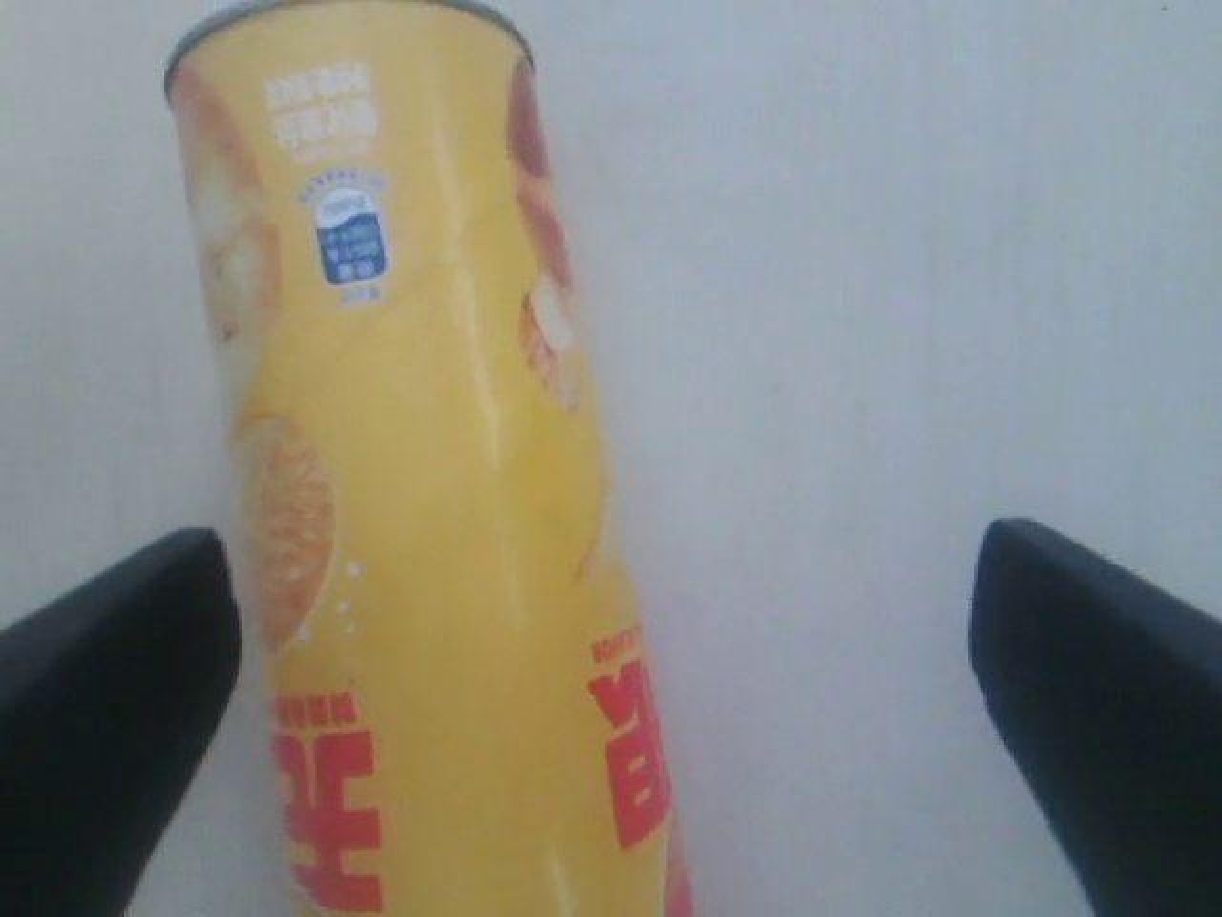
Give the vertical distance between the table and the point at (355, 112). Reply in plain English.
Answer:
The point at (355, 112) is 3 inches above the table.
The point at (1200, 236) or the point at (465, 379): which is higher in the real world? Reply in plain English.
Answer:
Of the point at (1200, 236) and the point at (465, 379), the point at (465, 379) is higher.
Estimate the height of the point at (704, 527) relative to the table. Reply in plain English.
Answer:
The point at (704, 527) is 0 inches above the table.
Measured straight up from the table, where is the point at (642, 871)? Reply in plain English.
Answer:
Relative to the table, the height of the point at (642, 871) is 2 inches.
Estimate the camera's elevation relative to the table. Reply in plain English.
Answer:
The camera is 8 inches above the table.
